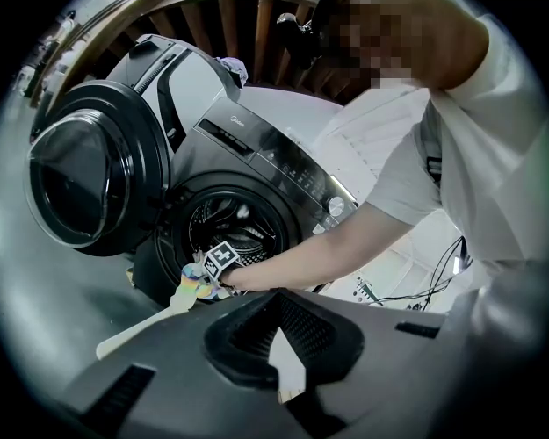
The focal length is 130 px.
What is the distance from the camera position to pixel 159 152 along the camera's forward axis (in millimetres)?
231

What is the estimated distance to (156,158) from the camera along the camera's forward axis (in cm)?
23.3

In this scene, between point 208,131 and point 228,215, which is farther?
point 228,215

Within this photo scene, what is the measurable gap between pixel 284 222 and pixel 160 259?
1.465 ft

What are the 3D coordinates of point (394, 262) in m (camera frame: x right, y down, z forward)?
(3.118, 1.103, 2.651)

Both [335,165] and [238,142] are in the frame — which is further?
[335,165]

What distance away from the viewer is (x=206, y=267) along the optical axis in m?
0.34

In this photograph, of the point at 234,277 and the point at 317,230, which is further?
the point at 317,230

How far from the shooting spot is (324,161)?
347.0 centimetres

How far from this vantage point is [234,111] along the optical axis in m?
0.30

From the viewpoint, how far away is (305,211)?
39.2 cm

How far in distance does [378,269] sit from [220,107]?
391.6 centimetres

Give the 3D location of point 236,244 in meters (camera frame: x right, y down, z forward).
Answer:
(-0.252, 0.168, 0.858)

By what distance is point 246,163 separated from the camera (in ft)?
1.10

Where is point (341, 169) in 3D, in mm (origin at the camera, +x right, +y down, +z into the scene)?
(1789, -1333, 3220)

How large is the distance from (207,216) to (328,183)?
70.7 centimetres

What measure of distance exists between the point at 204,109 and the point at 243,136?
1.132 feet

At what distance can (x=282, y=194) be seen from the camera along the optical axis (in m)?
0.37

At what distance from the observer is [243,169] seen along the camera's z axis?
0.34m

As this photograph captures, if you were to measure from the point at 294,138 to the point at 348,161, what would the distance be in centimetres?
290.4

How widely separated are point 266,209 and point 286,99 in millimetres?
1944

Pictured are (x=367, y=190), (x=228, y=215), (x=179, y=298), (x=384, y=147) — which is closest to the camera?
(x=179, y=298)

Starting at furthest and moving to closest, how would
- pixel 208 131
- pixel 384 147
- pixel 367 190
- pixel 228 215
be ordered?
pixel 367 190
pixel 384 147
pixel 228 215
pixel 208 131
